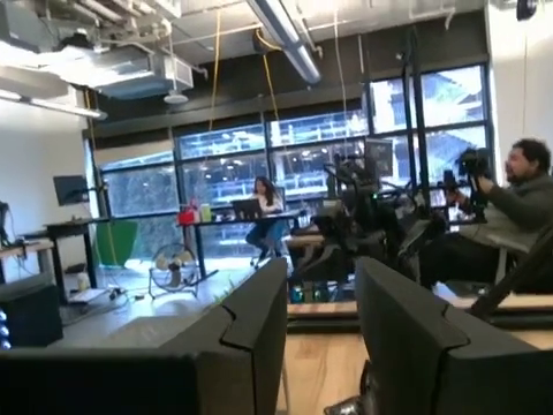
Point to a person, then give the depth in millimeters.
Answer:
(522,213), 1759 millimeters

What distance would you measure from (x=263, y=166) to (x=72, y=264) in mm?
2358

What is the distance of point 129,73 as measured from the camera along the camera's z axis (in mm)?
3871

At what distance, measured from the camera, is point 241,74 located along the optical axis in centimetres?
442.8

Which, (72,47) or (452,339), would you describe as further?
(72,47)

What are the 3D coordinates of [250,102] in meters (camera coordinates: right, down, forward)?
(-0.301, -1.242, 4.424)

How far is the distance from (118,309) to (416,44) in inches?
165.47

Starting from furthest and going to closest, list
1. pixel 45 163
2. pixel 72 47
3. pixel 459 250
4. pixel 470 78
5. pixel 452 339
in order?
pixel 45 163 > pixel 470 78 > pixel 72 47 > pixel 459 250 > pixel 452 339

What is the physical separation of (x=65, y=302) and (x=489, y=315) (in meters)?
4.084

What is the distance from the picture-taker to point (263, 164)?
14.570 feet

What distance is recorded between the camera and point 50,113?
4331 millimetres

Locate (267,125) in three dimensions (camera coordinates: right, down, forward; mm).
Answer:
(-97, -965, 4398)

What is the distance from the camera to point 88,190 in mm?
4081

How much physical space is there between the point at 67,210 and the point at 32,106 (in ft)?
3.890

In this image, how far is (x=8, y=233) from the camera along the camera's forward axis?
11.640 ft

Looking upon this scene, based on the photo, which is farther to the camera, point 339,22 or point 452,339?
point 339,22

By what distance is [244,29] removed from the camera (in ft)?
13.023

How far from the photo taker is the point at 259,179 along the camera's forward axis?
172.65 inches
